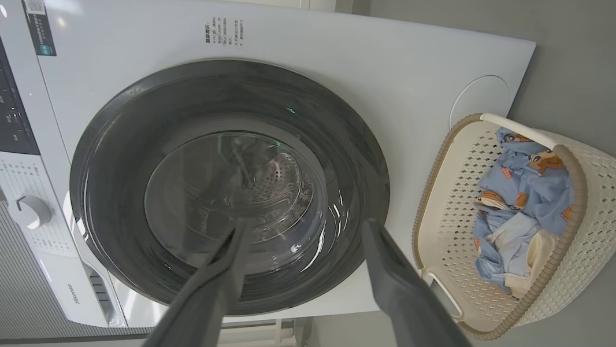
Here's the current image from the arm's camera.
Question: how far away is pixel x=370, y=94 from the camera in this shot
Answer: 412mm.

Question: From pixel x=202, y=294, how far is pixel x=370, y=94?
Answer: 383mm.

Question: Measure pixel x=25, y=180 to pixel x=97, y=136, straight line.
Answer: 168mm.

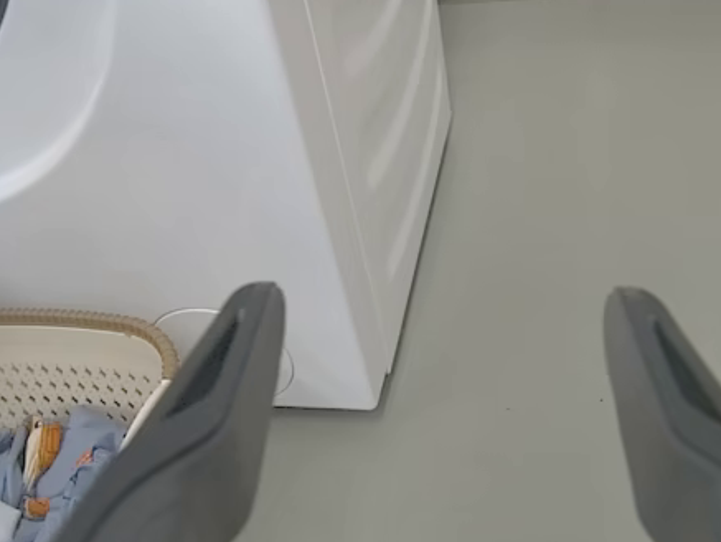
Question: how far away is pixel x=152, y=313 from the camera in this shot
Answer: 577mm.

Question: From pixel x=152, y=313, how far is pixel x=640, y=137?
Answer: 517mm.

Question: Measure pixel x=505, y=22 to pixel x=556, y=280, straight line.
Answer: 489mm.

